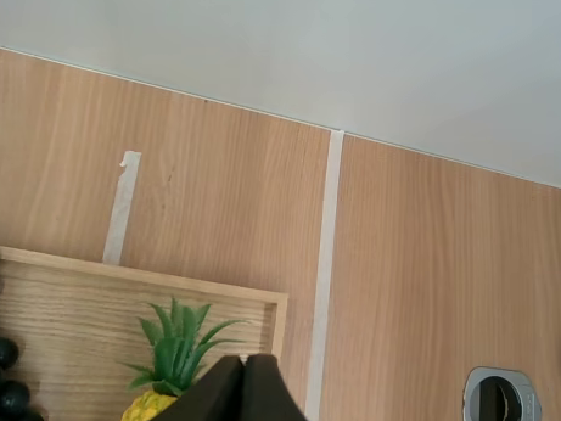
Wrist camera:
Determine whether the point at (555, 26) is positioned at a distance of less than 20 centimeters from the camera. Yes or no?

No.

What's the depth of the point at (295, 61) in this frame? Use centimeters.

Depth: 33.6 centimeters.

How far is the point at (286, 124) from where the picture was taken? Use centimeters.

Somewhere near 41.0 centimeters.

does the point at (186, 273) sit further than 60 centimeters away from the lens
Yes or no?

No.

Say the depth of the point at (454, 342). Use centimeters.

It's roughly 39.6 centimeters from the lens.

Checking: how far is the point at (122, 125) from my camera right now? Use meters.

Maybe 0.375 meters.

